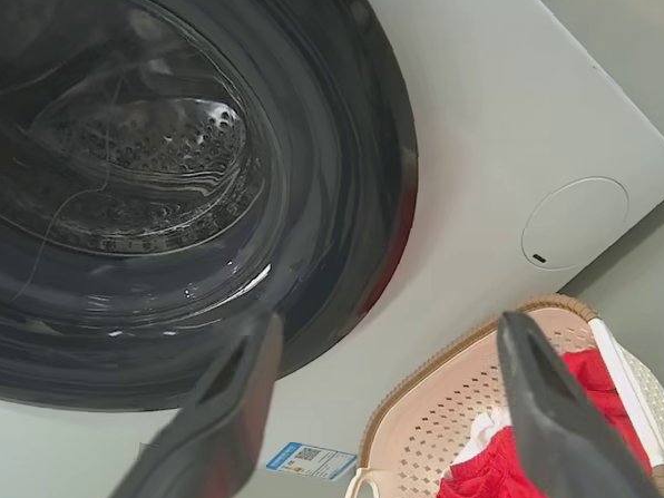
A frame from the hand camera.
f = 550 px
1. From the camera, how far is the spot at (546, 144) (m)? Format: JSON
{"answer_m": 0.459}
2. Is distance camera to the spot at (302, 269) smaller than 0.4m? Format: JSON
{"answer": false}
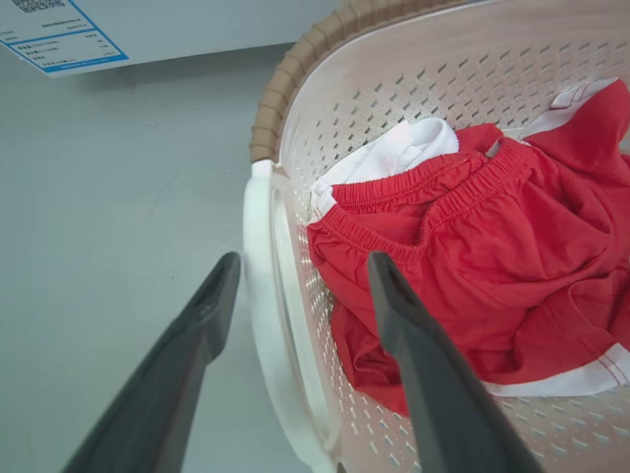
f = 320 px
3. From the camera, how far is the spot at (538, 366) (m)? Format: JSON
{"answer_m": 0.196}
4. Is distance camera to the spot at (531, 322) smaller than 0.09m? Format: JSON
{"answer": false}
